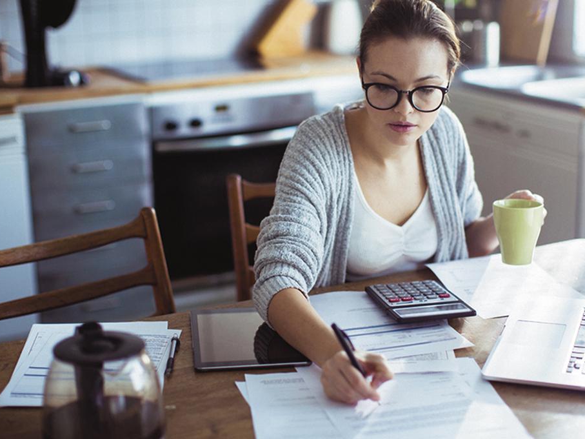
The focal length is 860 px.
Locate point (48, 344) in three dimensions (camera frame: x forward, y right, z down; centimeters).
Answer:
(137, -39, 20)

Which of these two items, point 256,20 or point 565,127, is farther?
point 256,20

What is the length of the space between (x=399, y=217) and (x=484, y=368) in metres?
0.60

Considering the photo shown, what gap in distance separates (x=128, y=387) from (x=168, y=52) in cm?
300

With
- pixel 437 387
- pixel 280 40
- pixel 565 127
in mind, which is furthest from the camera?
pixel 280 40

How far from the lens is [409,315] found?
54.5 inches

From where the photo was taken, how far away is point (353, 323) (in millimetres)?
1406

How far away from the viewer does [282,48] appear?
12.6ft

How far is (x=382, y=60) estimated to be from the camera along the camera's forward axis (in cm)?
157

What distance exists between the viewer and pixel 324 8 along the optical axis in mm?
4037

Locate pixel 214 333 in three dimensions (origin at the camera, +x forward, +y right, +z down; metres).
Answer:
(1.41, -0.13, 0.19)

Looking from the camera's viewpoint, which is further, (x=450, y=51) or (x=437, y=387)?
(x=450, y=51)

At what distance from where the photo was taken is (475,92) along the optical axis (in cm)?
330

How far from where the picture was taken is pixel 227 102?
10.6ft

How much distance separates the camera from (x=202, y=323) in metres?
1.45

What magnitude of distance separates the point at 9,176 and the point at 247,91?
0.93m

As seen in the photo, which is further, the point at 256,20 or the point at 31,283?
the point at 256,20

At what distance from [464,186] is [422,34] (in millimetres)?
435

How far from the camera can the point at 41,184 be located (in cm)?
302

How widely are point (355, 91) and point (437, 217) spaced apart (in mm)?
1793

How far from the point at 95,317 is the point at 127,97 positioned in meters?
0.83

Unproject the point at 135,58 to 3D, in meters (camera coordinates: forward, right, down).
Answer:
(3.72, -0.68, -0.69)

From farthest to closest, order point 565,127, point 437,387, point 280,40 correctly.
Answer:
point 280,40
point 565,127
point 437,387
